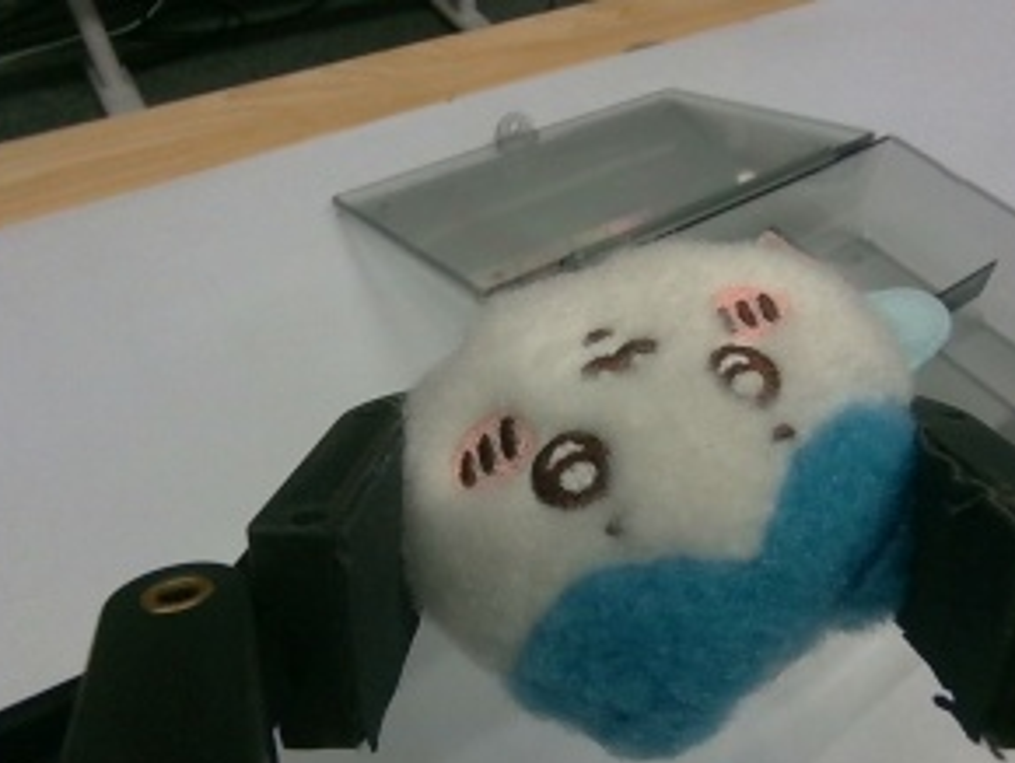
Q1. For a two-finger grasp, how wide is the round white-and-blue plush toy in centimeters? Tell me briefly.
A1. The span of the round white-and-blue plush toy from edge to edge is 5.5 centimetres.

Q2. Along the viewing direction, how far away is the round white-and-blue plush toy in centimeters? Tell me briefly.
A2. Along the camera's viewing axis, the round white-and-blue plush toy is 6.8 centimetres out.

